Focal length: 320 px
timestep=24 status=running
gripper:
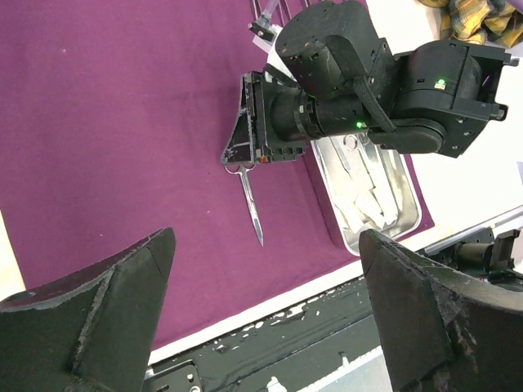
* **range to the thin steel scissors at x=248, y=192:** 461 mm
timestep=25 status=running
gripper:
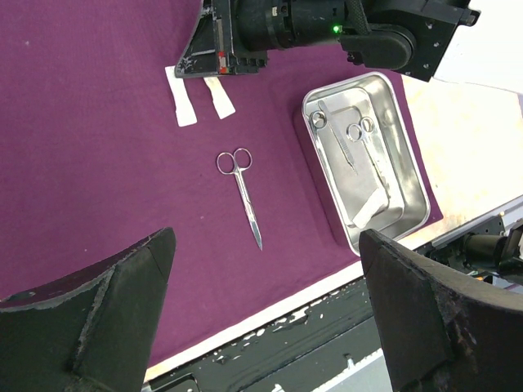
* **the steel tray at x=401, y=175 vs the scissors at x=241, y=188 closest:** The scissors
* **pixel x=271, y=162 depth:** 441 mm
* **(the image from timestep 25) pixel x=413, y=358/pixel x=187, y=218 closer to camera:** Pixel x=413, y=358
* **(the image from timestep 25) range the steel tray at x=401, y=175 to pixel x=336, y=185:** 119 mm
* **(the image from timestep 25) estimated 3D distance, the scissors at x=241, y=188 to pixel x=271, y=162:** 57 mm
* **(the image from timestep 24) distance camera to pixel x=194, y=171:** 437 mm
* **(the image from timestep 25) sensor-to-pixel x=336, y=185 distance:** 478 mm
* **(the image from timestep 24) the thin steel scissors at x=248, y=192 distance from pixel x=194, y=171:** 82 mm
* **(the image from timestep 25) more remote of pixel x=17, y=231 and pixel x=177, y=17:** Pixel x=177, y=17
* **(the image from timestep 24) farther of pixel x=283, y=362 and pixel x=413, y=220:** Pixel x=413, y=220
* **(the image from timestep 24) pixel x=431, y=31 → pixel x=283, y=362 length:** 678 mm
